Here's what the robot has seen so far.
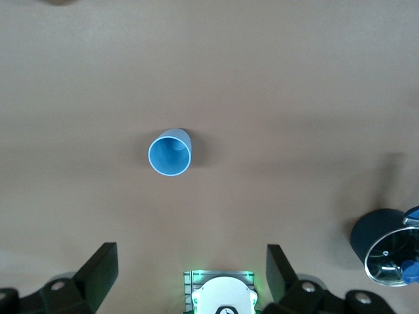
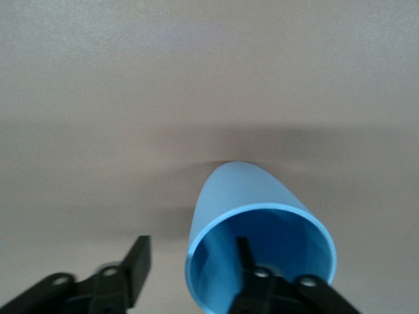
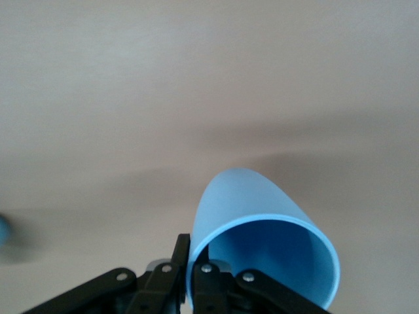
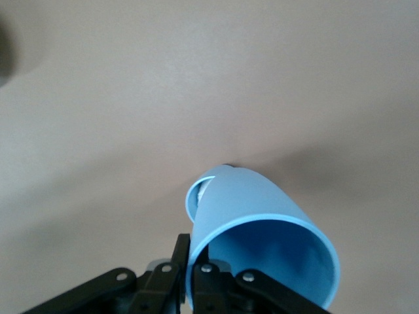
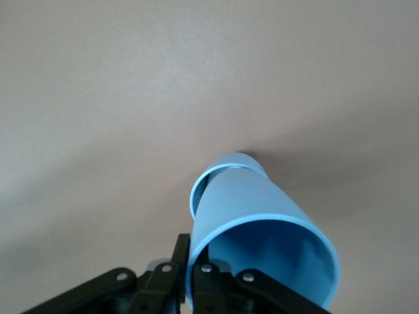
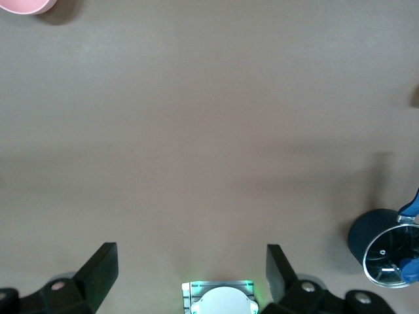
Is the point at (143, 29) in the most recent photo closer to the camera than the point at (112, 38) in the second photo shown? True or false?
False.

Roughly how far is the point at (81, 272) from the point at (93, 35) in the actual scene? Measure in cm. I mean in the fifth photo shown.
34.9 cm.

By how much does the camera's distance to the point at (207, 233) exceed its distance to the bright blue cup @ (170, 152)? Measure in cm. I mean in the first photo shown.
11.7 cm.

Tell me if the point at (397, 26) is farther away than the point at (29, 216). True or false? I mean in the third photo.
False.

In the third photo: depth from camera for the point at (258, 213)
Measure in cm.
11.6 cm.

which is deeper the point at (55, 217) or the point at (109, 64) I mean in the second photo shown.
The point at (55, 217).

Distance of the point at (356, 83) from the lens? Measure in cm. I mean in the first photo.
51.3 cm.

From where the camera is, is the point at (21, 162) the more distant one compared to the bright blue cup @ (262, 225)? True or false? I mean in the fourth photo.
True.

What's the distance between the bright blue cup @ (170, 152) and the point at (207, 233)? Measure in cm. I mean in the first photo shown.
24.8 cm.

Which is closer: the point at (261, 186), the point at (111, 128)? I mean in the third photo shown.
The point at (261, 186).

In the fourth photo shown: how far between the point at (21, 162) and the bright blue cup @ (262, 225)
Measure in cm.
48.0 cm.

